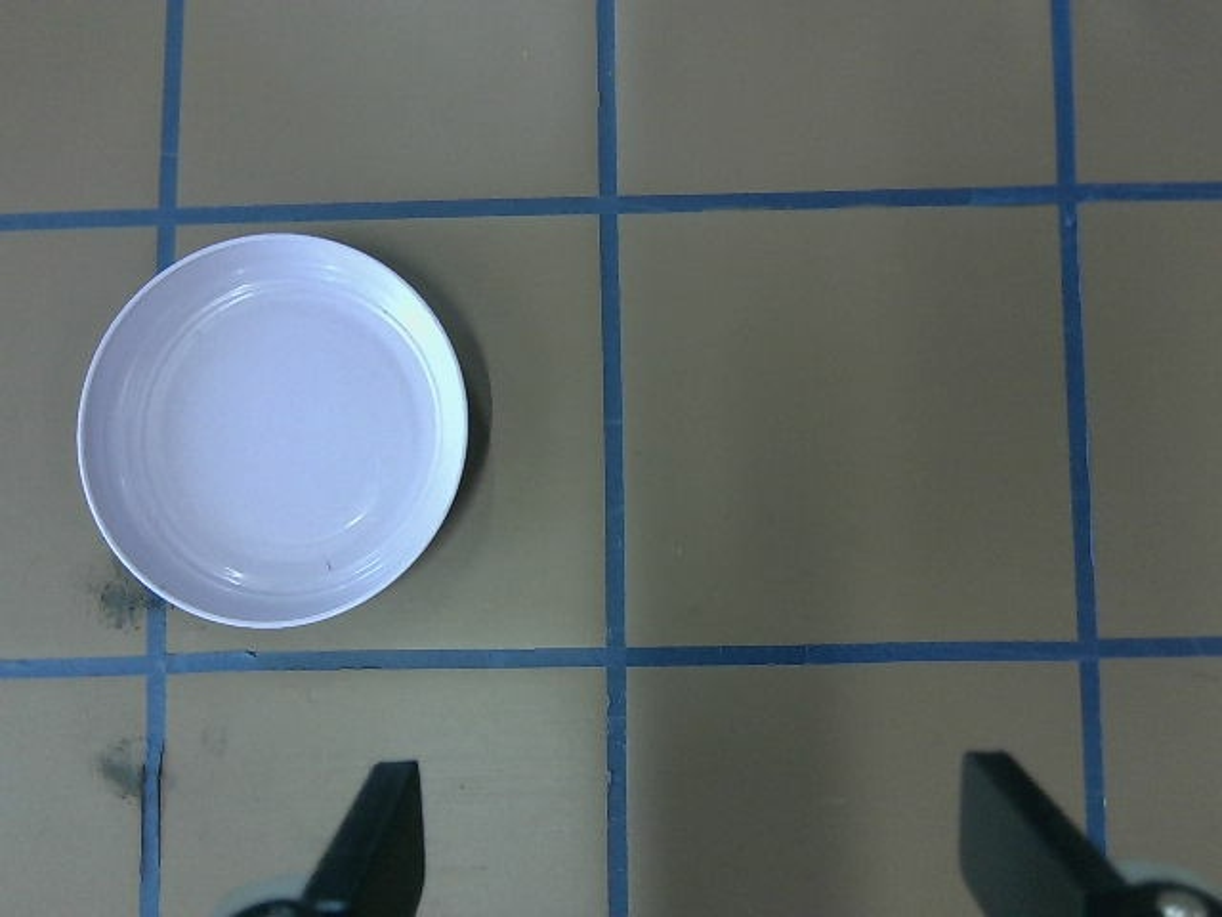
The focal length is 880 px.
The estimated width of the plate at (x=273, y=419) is 19.6 cm.
